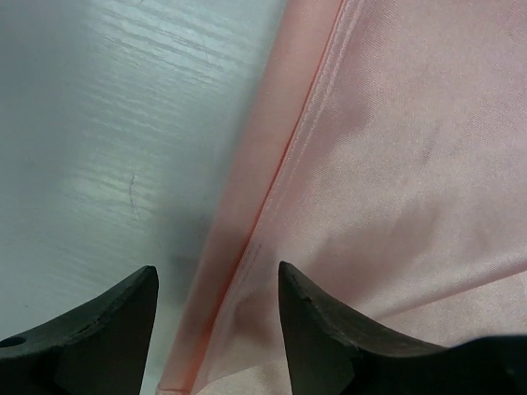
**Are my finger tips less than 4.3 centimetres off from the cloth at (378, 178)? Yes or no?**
no

